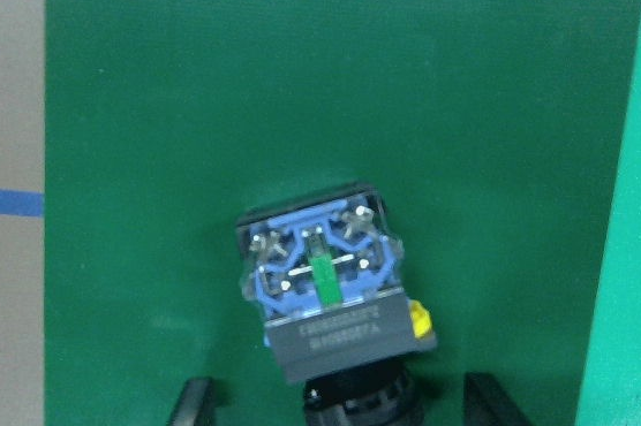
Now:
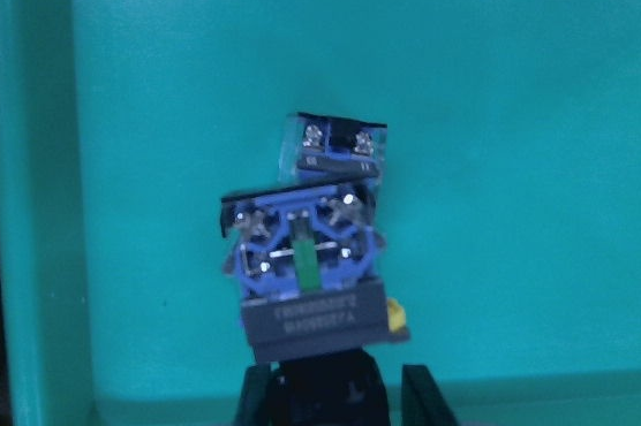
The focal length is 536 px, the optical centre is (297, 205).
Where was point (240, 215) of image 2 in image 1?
moved
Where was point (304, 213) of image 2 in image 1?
moved
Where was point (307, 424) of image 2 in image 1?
moved
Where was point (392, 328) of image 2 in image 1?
moved
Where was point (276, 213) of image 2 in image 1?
moved
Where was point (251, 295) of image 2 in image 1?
moved
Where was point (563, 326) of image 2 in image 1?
out of view
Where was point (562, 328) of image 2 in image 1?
out of view
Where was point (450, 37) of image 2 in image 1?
out of view
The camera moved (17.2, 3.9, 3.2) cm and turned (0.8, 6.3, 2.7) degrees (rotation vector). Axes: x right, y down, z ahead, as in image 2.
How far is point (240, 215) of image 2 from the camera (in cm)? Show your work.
In image 1: it moved, so can't triangulate
Depth ≈ 13.2 cm
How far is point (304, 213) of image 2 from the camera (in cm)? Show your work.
In image 1: it moved, so can't triangulate
Depth ≈ 13.0 cm
